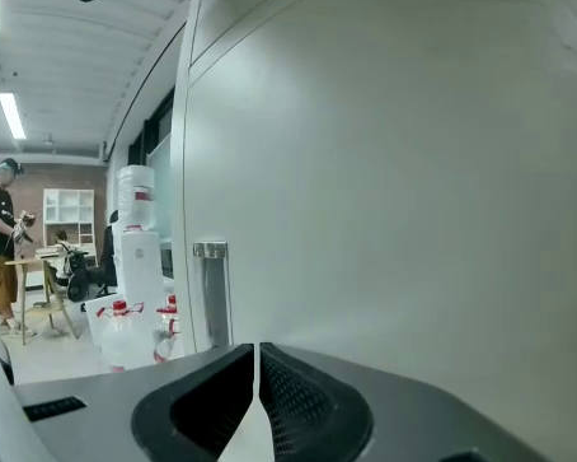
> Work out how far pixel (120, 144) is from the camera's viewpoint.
245.1 centimeters
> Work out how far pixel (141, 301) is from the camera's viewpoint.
101.7 centimeters
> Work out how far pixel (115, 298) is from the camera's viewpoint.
95.0 centimeters
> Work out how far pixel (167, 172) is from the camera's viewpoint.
183.4 centimeters
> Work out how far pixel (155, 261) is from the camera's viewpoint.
112.3 centimeters
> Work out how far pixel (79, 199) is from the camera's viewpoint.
233.0 centimeters
